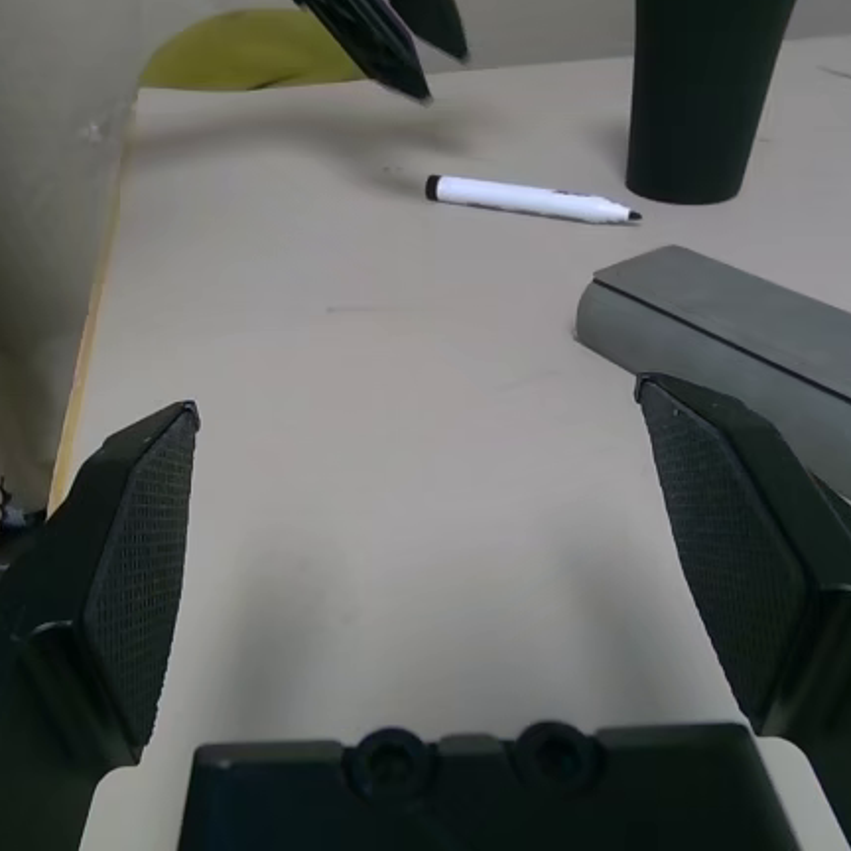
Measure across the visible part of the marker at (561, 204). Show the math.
True span ≈ 11.0 cm
Opposite edges: (428, 186), (641, 216)
Span in the image = √((641 - 428)² + (216 - 186)²) = 215 px
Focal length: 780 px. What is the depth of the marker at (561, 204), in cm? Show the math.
Depth = focal length · true span / span in the image = 780 · 11.0 / 215 = 39.9 cm
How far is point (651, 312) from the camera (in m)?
0.264
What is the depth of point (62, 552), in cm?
8.8
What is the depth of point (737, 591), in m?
0.095
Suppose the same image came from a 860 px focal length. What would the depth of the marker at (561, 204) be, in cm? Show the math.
Depth = focal length · true span / span in the image = 860 · 11.0 / 215 = 44.0 cm
